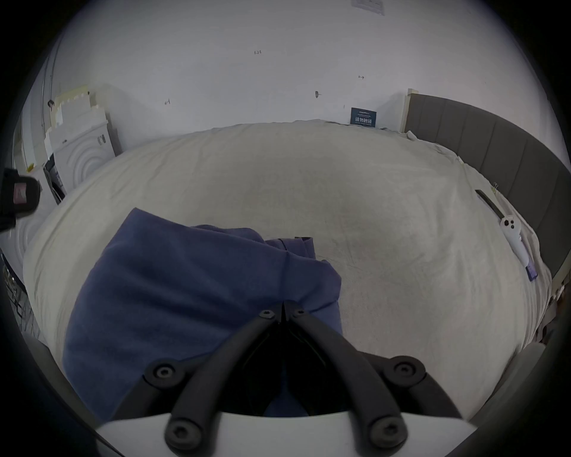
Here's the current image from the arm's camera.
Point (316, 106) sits 0.836 m from the camera.
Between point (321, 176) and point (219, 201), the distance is 0.164 m.
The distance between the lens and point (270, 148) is 0.381 m.
